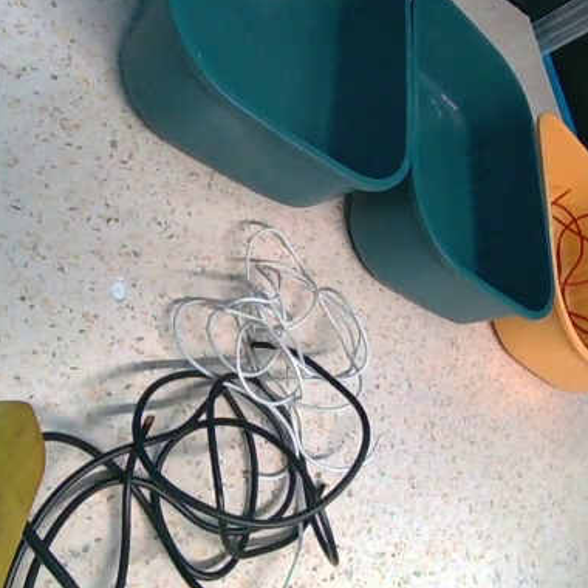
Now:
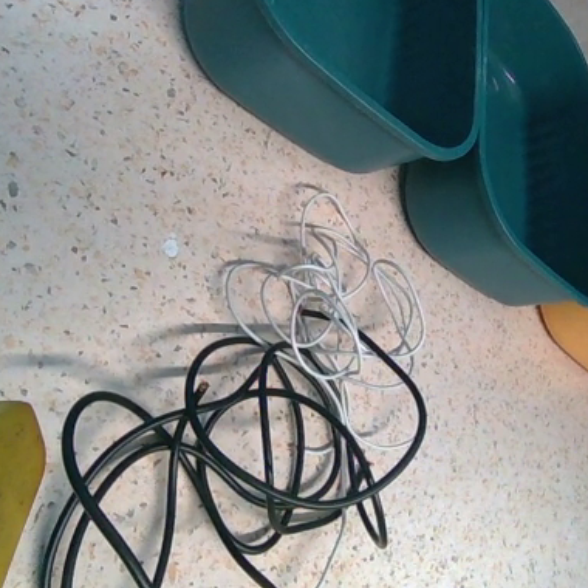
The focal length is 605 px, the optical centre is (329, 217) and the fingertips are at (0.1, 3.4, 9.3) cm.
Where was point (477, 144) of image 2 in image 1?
[410, 173]
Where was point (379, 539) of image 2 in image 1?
[331, 554]
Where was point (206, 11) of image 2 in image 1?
[142, 66]
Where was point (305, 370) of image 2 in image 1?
[253, 398]
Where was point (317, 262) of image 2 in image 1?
[261, 294]
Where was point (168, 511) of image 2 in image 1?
[123, 543]
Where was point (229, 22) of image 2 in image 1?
[163, 76]
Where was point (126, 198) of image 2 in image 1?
[72, 246]
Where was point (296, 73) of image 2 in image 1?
[230, 121]
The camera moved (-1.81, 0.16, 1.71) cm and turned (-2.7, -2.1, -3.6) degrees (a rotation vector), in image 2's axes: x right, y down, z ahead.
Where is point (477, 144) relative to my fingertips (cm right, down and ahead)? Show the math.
Same point in image 1: (410, 173)
Lens distortion: small
Without the rotation = (410, 173) rotated by (2.7, 2.1, 3.6) degrees = (437, 150)
Disparity in x = 437 - 477 = -40 px
Pixels from centre = 437 - 329 = 108 px
Depth = (focal length * move right - pixels from centre * move ahead) / disparity = (605 * (-1.81) - 108 * 1.71) / (-40) = (-1095.05 - 184.68) / (-40) = -1279.73 / (-40) = 32.0 cm
Right of the camera = (x - centre x) * depth / focal length = (477 - 329) * 32.0 / 605 = 7.8 cm
Down from the camera = (y - centre y) * depth / focal length = (144 - 217) * 32.0 / 605 = -3.9 cm
Offset = (right, down, depth) - fingertips = (7.8, -3.9, 32.0) - (0.1, 3.4, 9.3) = (7.7, -7.3, 22.7) cm
Is that point where the fingertips would close? no
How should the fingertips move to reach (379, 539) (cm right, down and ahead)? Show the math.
Same point in image 1: (331, 554)
Lens distortion: small
Without the rotation = (331, 554) rotated by (2.7, 2.1, 3.6) degrees = (333, 518)
Disparity in x = 333 - 379 = -46 px
Pixels from centre = 333 - 329 = 4 px
Depth = (focal length * move right - pixels from centre * move ahead) / disparity = (605 * (-1.81) - 4 * 1.71) / (-46) = (-1095.05 - 6.84) / (-46) = -1101.89 / (-46) = 24.0 cm
Right of the camera ≈ 2.0 cm
Down from the camera ≈ 12.9 cm
Offset = (right, down, depth) - fingertips = (2.0, 12.9, 24.0) - (0.1, 3.4, 9.3) = (1.9, 9.5, 14.7) cm
Is that point where the fingertips would close? no
